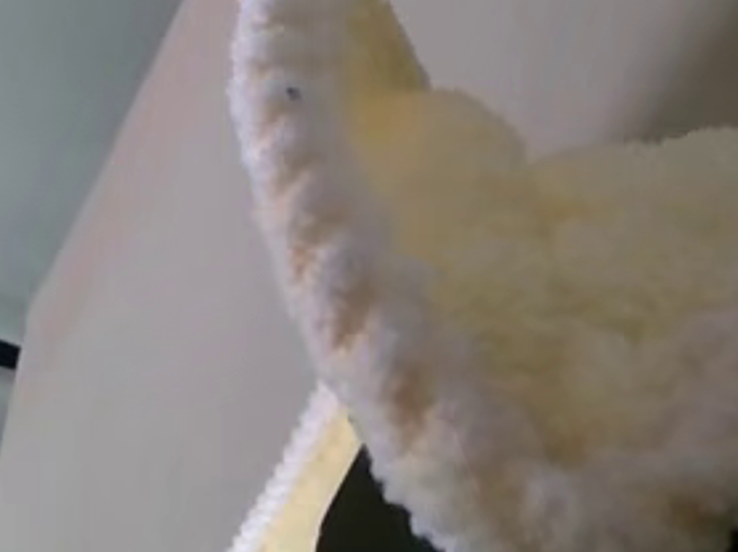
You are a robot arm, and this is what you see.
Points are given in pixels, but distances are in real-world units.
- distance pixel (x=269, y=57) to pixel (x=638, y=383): 0.039 m
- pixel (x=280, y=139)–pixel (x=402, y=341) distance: 0.020 m
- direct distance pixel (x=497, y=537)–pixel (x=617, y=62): 0.190 m
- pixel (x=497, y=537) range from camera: 0.058 m
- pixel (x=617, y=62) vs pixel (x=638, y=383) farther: pixel (x=617, y=62)
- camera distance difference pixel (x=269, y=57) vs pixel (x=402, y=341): 0.020 m
